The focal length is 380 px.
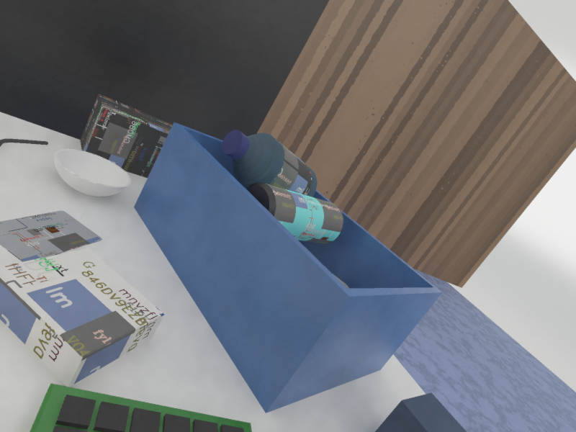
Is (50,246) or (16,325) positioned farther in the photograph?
(50,246)

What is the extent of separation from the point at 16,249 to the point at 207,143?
23.9 cm

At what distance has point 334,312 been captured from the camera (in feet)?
0.89

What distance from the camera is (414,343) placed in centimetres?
252.8

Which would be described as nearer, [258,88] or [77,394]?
[77,394]

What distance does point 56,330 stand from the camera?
0.23 metres

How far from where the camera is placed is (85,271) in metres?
0.29

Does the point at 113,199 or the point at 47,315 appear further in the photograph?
the point at 113,199

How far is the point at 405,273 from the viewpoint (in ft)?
1.44

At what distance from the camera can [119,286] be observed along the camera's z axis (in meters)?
0.29

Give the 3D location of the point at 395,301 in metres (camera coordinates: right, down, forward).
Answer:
(0.095, 0.075, 0.334)

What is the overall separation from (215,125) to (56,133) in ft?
1.29

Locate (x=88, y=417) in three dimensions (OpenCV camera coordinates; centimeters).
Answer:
(-10.8, 10.9, 20.5)

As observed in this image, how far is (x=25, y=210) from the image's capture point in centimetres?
35.7

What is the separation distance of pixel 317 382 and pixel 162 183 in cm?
27.4

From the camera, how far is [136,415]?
221mm

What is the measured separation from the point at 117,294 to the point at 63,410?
3.69 inches

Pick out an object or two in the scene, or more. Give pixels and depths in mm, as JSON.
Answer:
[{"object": "card", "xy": [44, 235], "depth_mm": 339}, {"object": "bowl", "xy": [91, 172], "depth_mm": 477}, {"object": "box", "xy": [75, 312], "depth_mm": 249}, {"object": "can", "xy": [300, 213], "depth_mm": 400}]
